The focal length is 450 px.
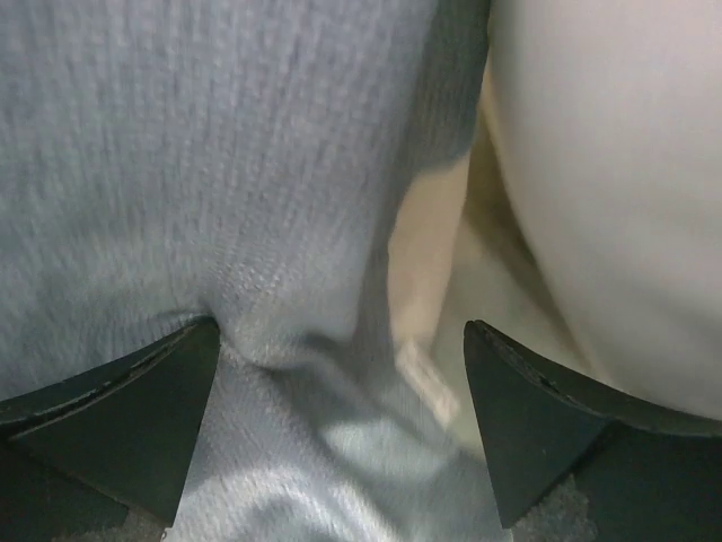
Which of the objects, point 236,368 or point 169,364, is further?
point 236,368

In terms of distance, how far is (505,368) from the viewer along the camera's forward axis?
10.8 cm

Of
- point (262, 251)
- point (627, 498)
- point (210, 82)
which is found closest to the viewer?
point (627, 498)

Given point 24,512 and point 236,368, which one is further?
point 236,368

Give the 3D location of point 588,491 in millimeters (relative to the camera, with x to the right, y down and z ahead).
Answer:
(36, 34, 69)

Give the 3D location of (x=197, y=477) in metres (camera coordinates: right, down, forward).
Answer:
(-0.056, 0.069, 0.151)

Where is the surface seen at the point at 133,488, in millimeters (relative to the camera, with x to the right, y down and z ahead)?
(-48, 45, 93)

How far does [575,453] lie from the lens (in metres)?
0.073

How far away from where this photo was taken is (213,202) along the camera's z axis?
10.6 centimetres

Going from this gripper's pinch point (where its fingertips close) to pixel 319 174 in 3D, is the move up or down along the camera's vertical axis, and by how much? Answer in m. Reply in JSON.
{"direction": "up", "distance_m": 0.041}

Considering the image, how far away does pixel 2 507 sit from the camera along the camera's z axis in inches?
2.41

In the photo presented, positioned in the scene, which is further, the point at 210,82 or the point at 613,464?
the point at 210,82

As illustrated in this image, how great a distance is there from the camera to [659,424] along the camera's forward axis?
0.213ft

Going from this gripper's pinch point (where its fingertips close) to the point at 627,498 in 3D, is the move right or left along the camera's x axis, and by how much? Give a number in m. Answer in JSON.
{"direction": "right", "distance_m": 0.042}

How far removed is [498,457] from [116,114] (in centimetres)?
12.1

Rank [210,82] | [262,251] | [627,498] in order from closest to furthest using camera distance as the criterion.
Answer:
[627,498] → [210,82] → [262,251]

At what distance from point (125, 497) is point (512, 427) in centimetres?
8.5

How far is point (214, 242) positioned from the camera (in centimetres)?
11.3

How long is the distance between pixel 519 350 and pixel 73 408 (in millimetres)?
96

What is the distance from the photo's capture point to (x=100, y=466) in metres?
0.081

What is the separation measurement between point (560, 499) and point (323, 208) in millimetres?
79

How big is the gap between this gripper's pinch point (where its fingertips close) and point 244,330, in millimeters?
35

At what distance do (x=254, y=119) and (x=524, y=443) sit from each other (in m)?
0.092

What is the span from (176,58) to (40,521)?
84 millimetres

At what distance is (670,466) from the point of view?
0.051m

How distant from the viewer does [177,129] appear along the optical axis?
0.095 metres

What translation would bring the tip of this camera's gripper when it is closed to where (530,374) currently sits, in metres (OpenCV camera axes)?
(0.042, 0.004, -0.054)
